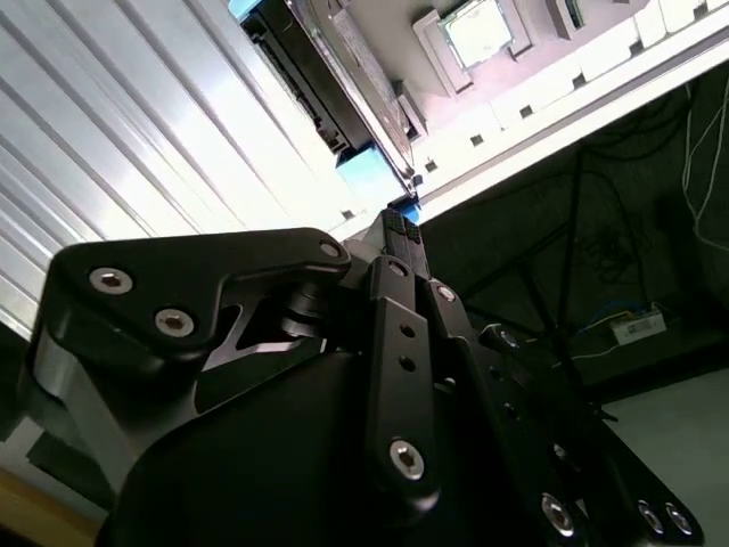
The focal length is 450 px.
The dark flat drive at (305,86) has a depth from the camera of 18 cm.
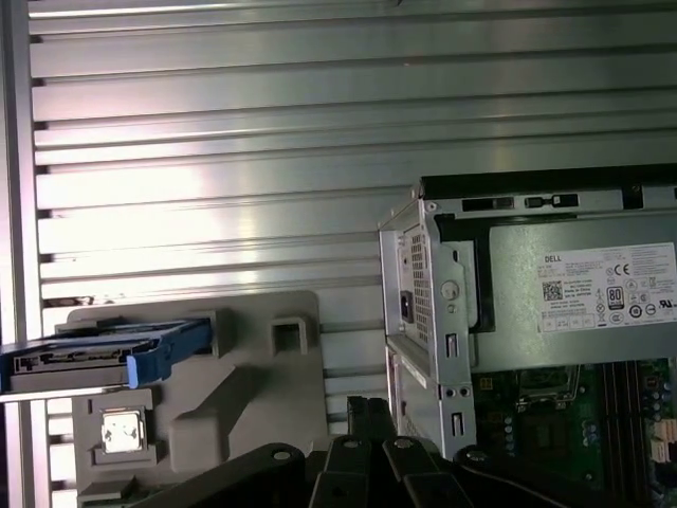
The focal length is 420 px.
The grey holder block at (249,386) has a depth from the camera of 35 cm.
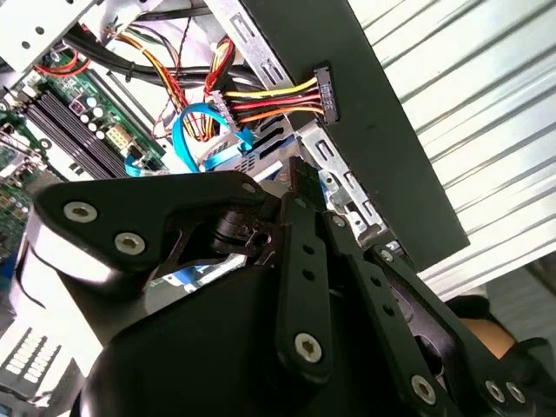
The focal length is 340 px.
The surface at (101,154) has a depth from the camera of 32 cm.
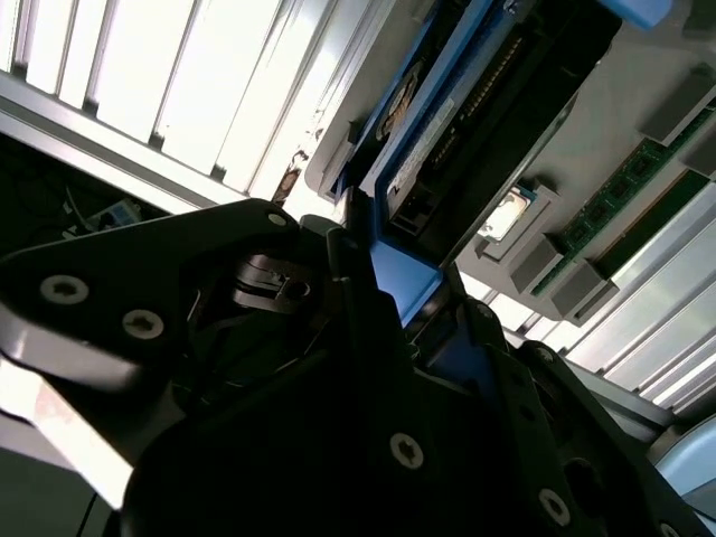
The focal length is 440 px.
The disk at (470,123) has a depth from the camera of 12 cm.
